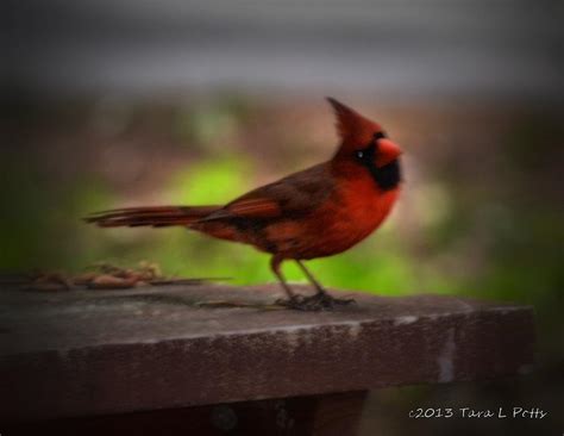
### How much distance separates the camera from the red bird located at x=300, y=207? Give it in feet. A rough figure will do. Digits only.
4

